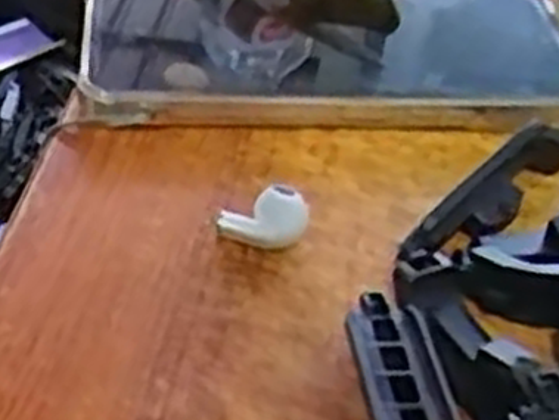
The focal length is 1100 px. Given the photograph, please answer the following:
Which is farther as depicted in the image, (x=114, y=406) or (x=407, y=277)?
(x=407, y=277)

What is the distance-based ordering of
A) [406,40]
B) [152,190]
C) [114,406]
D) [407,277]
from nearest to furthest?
[114,406], [407,277], [152,190], [406,40]

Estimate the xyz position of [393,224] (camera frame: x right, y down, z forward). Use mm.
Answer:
(32, 4, 327)

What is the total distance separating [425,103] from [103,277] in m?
0.12

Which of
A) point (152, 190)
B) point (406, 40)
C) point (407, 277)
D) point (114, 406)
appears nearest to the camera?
point (114, 406)

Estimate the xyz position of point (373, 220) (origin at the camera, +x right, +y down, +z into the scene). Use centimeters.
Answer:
(2.7, 0.3, 32.9)

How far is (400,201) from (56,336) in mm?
114

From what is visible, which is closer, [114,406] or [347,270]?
[114,406]

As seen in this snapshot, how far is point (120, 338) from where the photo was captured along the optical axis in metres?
0.28

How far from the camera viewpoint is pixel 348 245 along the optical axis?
1.047ft

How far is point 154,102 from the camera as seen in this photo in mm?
348

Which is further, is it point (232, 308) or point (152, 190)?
point (152, 190)

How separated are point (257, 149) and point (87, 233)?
0.219 ft

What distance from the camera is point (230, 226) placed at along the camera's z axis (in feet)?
1.03

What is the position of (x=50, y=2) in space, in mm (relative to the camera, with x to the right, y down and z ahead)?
(-213, -194, 1003)

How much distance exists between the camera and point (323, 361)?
0.29 meters

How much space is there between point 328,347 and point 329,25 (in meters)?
0.24

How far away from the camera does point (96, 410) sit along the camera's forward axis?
26.3 cm

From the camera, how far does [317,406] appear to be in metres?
0.28

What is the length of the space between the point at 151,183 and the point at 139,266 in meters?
0.04

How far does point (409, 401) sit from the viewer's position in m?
0.26

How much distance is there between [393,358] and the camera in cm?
26.9

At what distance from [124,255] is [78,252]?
0.51 inches
